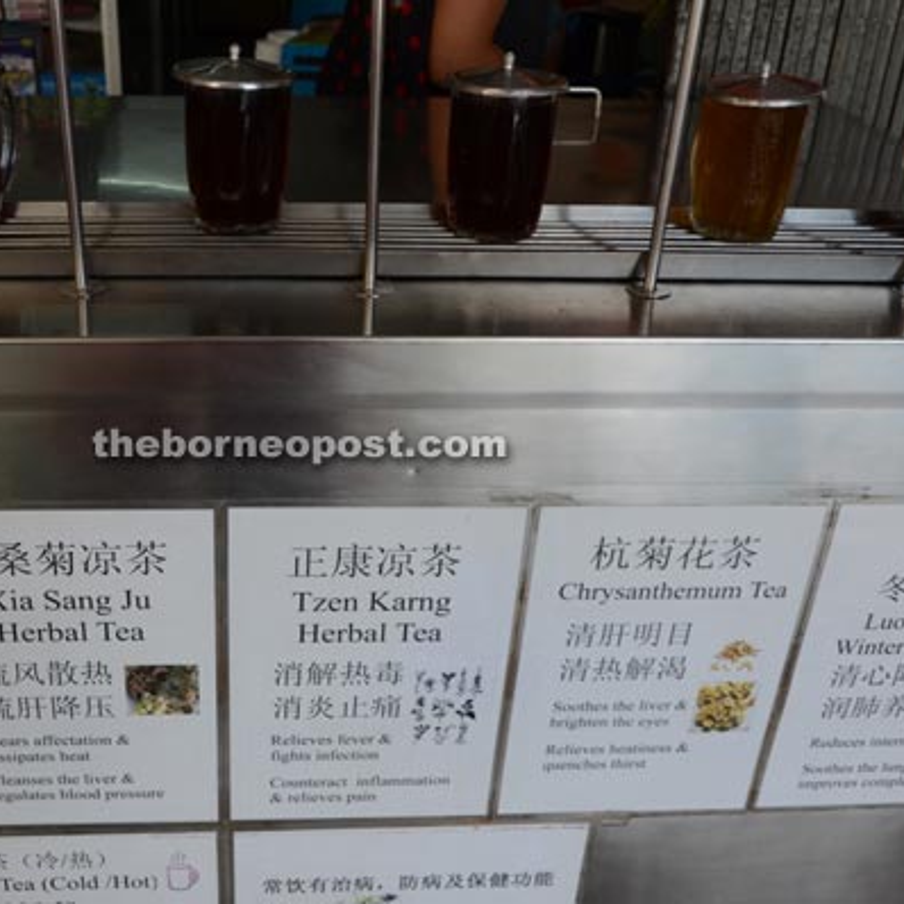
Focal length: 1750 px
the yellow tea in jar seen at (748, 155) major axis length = 0.4 feet.
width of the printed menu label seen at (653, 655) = 0.7 feet.
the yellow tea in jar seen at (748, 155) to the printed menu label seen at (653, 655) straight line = 1.2 feet.
